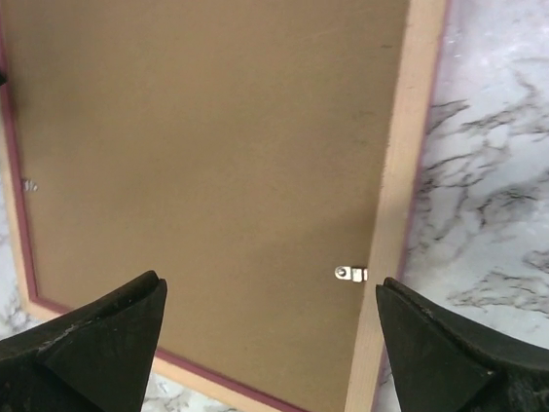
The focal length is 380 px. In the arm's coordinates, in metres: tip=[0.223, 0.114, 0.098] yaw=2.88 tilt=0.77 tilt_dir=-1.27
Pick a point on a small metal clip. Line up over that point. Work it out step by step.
Small metal clip: at (347, 273)
Spot straight below the gripper: (335, 243)
Error right in the picture ≈ 0.007 m
Error up in the picture ≈ -0.017 m
Picture right, in the arm's axes = (cos(yaw), sin(yaw)) = (cos(2.88), sin(2.88)) = (-0.966, 0.259)
Picture up, in the arm's axes = (-sin(yaw), cos(yaw)) = (-0.259, -0.966)
Move = error right · picture right + error up · picture up = 0.007 · (-0.966, 0.259) + (-0.017) · (-0.259, -0.966) = (-0.002, 0.018) m
Target = tip + move = (0.223, 0.114) + (-0.002, 0.018) = (0.221, 0.132) m
Distance to move = √((-0.002)² + 0.018²) = 0.018 m
Already lined up (within 0.02 m)? 0.018 < 0.02, so yes
